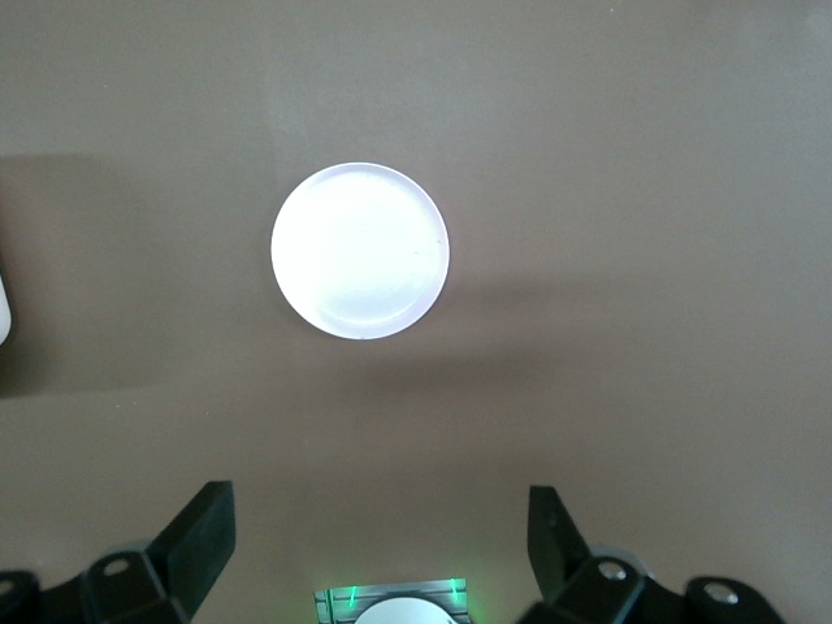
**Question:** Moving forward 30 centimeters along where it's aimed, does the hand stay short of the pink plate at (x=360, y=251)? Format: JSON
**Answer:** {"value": true}

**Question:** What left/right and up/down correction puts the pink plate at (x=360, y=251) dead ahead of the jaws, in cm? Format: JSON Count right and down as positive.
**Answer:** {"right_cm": -4.8, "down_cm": -8.3}

